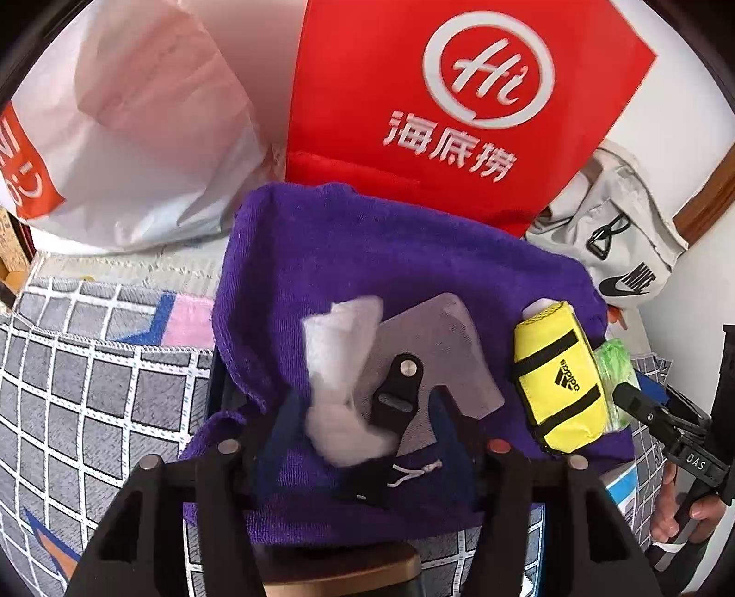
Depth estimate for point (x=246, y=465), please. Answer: About 6.5 cm.
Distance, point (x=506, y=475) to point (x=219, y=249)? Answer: It's about 21.1 cm.
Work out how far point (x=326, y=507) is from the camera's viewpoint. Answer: Approximately 11.2 cm.
